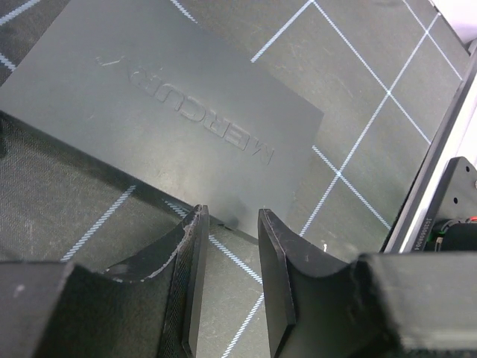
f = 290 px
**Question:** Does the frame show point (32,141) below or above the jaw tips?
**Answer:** Above

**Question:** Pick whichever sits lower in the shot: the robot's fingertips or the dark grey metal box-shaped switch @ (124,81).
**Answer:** The robot's fingertips

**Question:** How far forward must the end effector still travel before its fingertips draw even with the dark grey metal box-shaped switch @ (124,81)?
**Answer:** Approx. 56 millimetres

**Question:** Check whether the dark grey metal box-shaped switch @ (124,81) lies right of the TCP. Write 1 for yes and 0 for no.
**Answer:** 0

